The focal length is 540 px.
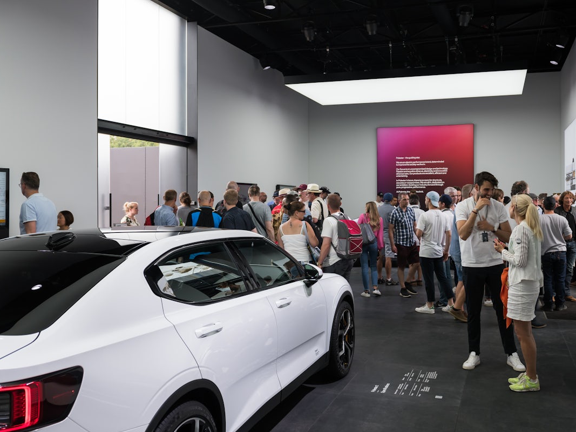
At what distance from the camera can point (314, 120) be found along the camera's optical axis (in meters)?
18.0

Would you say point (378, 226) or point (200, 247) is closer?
point (200, 247)

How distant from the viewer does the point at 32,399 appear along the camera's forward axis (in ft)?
5.51

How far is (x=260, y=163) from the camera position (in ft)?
46.8

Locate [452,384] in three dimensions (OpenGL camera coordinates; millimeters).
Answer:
(1330, -1367, -4316)

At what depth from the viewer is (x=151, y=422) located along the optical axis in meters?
2.05

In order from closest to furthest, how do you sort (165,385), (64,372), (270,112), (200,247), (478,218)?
(64,372) < (165,385) < (200,247) < (478,218) < (270,112)

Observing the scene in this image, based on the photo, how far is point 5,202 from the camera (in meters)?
7.01

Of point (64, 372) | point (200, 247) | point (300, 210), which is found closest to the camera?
point (64, 372)

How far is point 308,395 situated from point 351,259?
2.61 m

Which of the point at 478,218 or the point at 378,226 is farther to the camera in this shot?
the point at 378,226

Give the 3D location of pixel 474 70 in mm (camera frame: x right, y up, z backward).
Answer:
(3644, 2839, -10372)

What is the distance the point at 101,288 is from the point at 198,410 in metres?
0.69

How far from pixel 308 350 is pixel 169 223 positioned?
4.89m

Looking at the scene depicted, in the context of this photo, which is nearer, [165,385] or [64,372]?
[64,372]

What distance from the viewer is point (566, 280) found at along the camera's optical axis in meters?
7.91

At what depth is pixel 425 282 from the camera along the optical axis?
23.6ft

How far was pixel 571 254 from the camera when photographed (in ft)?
25.8

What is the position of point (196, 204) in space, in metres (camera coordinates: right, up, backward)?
(-1.94, 0.24, -11.38)

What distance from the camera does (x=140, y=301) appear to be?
223 centimetres

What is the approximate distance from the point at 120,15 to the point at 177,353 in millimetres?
8590

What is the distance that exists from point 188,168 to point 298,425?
849 cm

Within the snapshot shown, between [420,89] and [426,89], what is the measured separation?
13 cm
